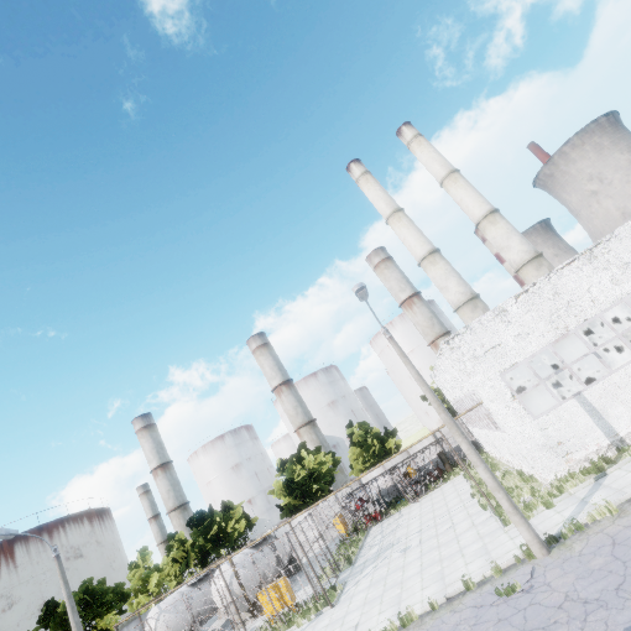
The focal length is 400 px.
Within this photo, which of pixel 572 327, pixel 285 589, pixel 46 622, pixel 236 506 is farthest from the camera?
pixel 236 506

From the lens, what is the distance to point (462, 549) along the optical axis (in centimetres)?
1725

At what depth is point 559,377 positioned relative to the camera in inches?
992

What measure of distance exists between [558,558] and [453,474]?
22.9 m

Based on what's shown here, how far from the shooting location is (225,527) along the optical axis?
4269cm

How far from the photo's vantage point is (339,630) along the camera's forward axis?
651 inches

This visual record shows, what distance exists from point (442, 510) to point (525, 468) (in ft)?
22.5

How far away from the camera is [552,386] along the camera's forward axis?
2666 cm

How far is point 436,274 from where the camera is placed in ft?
134

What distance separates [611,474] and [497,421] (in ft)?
16.0

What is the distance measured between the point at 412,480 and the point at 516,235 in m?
25.7

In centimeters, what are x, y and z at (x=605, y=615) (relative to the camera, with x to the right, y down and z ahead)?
(631, 656, 886)

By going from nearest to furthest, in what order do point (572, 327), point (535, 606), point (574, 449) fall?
1. point (535, 606)
2. point (574, 449)
3. point (572, 327)

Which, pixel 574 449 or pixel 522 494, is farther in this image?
pixel 522 494

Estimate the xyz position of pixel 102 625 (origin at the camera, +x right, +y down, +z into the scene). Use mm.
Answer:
(-18224, 26414, 32569)

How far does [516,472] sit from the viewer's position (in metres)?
22.8

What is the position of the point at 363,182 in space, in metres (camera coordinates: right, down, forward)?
(5.32, -15.12, 45.62)

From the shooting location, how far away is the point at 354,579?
22254 mm

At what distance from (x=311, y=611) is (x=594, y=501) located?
14644mm

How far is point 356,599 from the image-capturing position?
62.1 feet

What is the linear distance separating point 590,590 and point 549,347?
11.6 meters

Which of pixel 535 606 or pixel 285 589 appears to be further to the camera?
pixel 285 589
